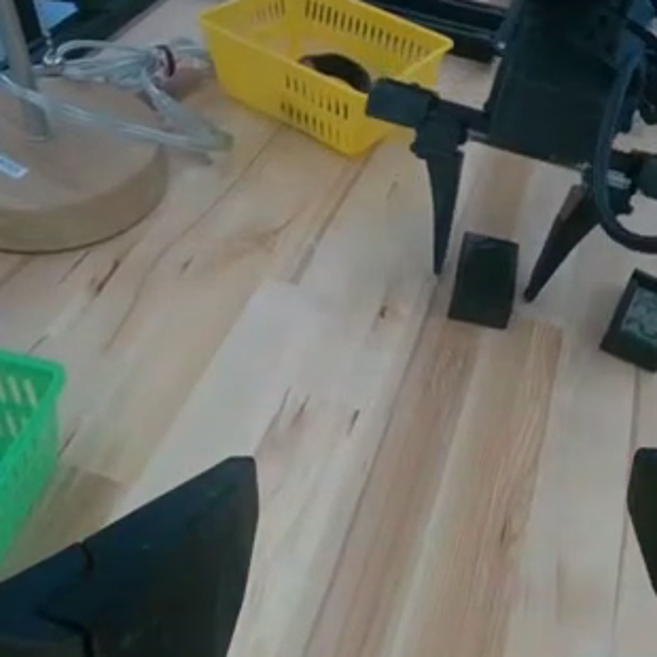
The physical width of the small black block at pixel (486, 268) comes out to 35 millimeters.
